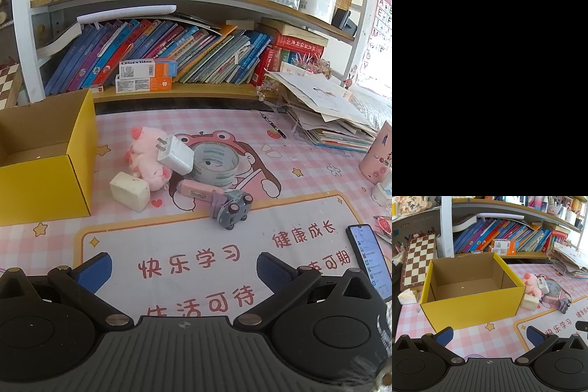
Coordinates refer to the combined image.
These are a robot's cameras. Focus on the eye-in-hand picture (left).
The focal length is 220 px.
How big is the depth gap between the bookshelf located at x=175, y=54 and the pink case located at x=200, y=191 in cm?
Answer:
around 17.1 centimeters
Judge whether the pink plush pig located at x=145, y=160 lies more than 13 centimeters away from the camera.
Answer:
yes
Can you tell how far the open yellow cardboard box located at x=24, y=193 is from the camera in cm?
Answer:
around 23.9 centimeters
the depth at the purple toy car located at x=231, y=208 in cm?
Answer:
around 29.6 centimeters
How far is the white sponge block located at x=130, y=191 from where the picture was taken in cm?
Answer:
around 29.8 centimeters
